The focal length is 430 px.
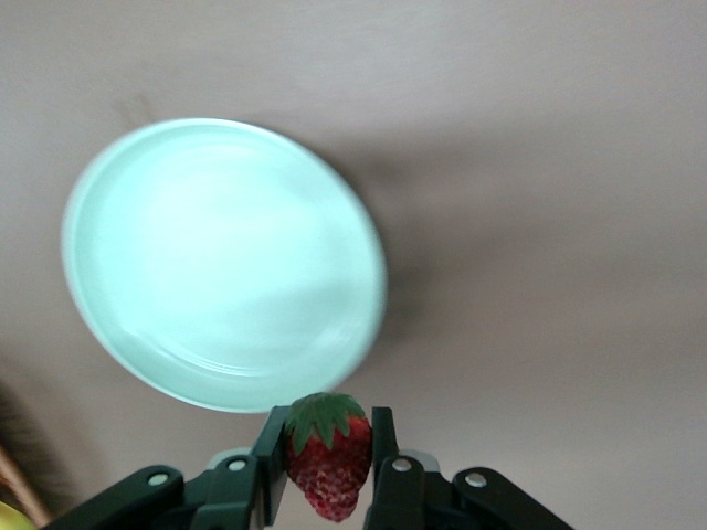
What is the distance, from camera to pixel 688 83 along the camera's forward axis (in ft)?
0.778

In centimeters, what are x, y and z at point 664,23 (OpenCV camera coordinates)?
(16.5, -13.2, 22.8)

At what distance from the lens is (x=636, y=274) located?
27.8cm

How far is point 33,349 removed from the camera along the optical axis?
0.324 meters

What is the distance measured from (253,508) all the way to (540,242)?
0.239m

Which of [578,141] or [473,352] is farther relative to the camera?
[473,352]

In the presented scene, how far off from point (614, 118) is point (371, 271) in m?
0.167

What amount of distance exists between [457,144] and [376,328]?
134mm

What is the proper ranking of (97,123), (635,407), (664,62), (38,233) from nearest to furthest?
(664,62)
(97,123)
(38,233)
(635,407)

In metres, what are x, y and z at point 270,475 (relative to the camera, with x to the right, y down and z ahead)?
(-0.025, 0.060, 0.124)

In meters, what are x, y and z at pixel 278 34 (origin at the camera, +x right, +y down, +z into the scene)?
(-0.044, -0.132, 0.239)

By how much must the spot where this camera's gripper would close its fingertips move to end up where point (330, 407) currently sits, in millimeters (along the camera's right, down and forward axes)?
(2, -17, -24)

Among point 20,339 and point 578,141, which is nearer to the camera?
point 578,141

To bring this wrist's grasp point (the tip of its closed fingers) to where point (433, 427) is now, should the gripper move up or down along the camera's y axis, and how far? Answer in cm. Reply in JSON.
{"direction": "down", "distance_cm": 6.0}

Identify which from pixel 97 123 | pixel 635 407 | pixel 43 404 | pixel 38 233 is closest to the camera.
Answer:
pixel 97 123

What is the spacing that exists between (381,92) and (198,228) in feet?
0.469

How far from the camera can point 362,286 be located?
27.4cm

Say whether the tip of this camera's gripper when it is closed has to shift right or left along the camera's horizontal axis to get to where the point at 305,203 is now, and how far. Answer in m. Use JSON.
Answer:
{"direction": "left", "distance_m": 0.022}

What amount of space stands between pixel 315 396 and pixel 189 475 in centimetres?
28.4

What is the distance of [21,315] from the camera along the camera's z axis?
31.4 centimetres

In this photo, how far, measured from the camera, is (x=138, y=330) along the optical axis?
0.973 ft

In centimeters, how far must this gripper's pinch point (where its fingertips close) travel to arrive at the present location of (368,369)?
15.2

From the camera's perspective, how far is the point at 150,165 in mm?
258

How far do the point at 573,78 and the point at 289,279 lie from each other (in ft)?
0.682

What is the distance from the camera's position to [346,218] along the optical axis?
26.0 cm

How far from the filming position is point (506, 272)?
0.925ft

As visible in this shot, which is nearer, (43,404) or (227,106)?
(227,106)
